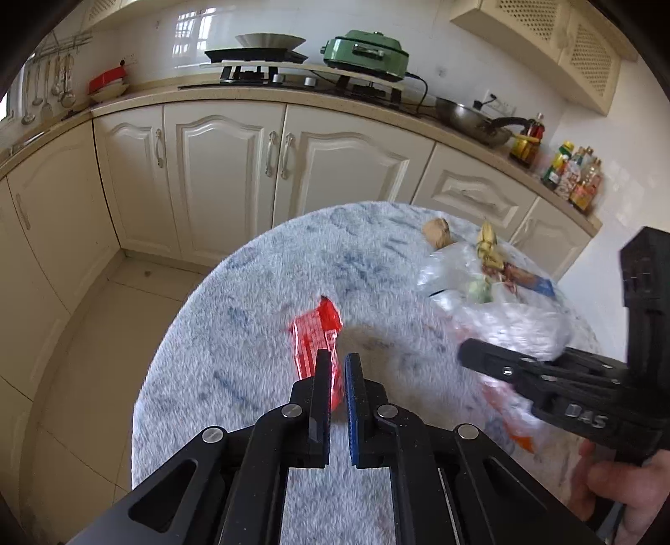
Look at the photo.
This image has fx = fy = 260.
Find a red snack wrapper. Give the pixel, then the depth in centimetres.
<317, 334>, 14.6 centimetres
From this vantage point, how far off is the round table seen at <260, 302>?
approximately 16.6 centimetres
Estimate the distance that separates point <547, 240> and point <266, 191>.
approximately 93.7 centimetres
